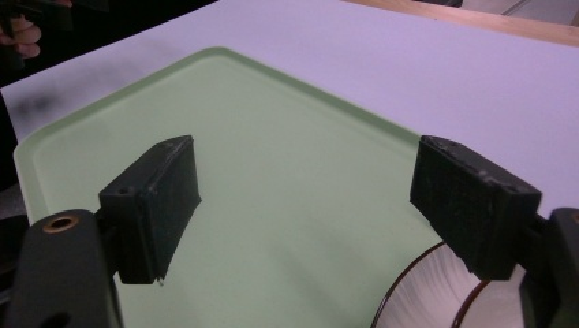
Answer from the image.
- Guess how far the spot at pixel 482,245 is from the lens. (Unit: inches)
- Its depth is about 3.0 inches.
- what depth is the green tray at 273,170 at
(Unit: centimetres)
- Around 24.5 centimetres.
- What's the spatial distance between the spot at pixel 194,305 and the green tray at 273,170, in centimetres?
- About 11.3 centimetres, straight-line.
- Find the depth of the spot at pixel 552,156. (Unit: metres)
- The depth is 0.217 metres.
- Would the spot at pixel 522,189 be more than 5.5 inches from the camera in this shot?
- no
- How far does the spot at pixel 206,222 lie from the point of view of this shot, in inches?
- The spot at pixel 206,222 sits about 8.6 inches away.
